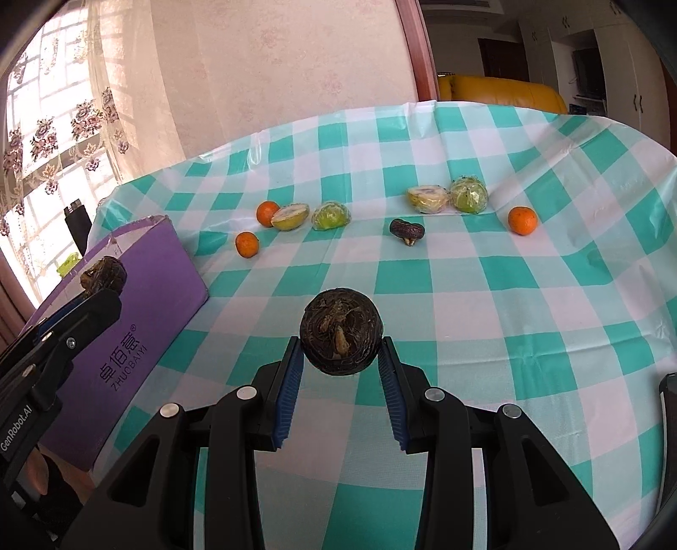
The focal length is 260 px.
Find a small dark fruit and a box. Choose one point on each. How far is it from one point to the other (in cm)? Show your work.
Small dark fruit: at (407, 231), depth: about 29.1 cm
Box: at (136, 313), depth: about 20.4 cm
Gap across the image: about 30.0 cm
Depth gap = 29.1 - 20.4 = 8.7 cm
Straight-line distance = sqrt(gap across the image^2 + depth gap^2) = sqrt(30.0^2 + 8.7^2) = 31.2 cm
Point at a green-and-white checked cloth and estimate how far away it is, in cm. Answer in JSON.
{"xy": [508, 317], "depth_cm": 18.9}
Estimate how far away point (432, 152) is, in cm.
39.1
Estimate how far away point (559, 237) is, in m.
0.239
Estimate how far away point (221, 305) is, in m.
0.290
